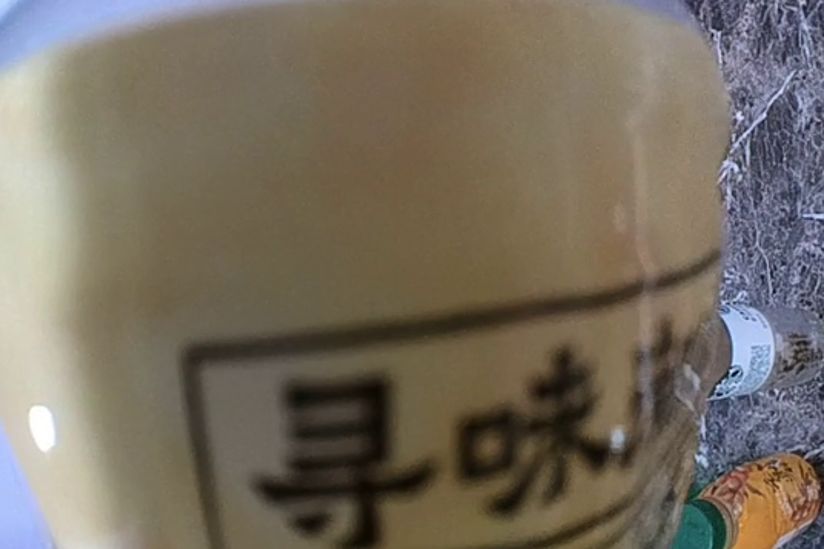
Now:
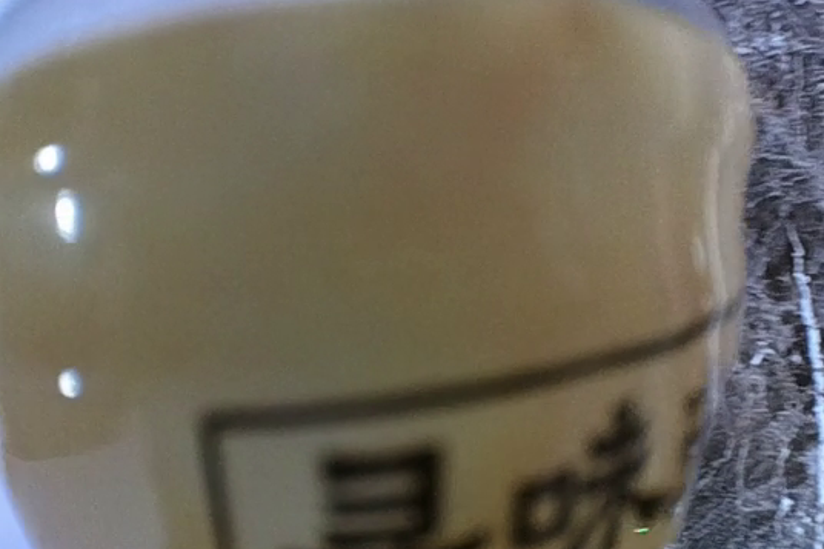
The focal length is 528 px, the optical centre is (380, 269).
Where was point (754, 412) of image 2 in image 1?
out of view
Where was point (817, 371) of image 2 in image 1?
out of view
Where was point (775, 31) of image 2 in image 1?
out of view
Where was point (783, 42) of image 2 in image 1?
out of view
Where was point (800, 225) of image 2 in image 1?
out of view
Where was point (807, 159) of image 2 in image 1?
out of view
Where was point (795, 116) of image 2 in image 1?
out of view
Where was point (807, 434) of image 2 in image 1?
out of view
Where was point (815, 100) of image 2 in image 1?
out of view
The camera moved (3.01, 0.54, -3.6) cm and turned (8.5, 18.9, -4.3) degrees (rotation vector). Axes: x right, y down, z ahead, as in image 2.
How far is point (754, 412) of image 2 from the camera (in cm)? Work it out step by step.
In image 1: out of view, so can't triangulate
Depth by eye ~ 26.5 cm
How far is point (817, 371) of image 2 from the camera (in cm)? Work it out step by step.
In image 1: out of view, so can't triangulate
Depth by eye ~ 23.6 cm
